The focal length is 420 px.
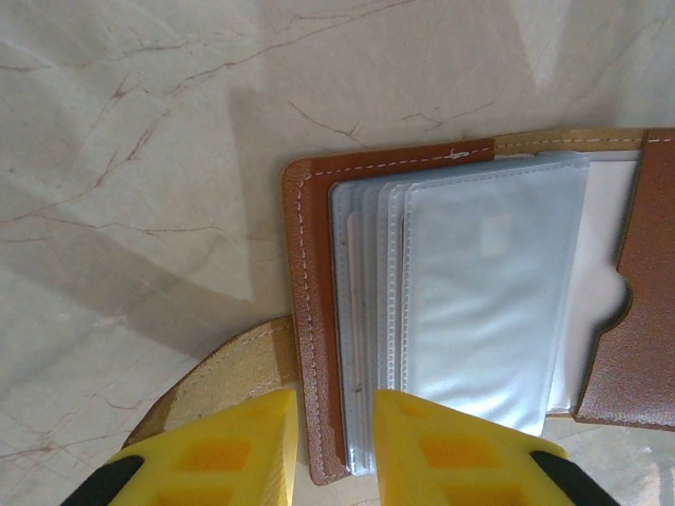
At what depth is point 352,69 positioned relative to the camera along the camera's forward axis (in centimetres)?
9.4

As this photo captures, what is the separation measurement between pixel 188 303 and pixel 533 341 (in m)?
0.098

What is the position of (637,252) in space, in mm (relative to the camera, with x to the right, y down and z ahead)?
(91, -1, 122)

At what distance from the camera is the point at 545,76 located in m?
0.110

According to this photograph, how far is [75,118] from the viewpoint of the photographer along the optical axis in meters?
0.081

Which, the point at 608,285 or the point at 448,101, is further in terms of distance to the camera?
the point at 608,285

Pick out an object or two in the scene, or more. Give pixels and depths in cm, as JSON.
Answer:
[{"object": "worktop", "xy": [127, 158], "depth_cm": 8.6}, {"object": "grey-blue sleeves", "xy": [485, 295], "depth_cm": 10.9}, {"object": "pale card", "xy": [606, 232], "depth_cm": 12.2}]

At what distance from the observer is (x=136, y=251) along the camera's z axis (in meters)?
0.094

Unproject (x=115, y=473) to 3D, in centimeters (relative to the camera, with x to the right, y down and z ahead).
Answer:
(-3.1, 3.2, 5.9)

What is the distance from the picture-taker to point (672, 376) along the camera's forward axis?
136 millimetres

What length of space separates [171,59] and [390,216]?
5.6 cm

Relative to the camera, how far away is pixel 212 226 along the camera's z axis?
0.318 ft

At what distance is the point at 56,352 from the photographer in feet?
0.316

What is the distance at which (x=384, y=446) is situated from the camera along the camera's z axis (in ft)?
0.260

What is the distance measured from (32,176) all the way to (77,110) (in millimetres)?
16

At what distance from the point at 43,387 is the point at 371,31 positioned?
0.113m

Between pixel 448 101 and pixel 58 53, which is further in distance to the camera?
pixel 448 101

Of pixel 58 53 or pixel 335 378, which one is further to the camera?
pixel 335 378
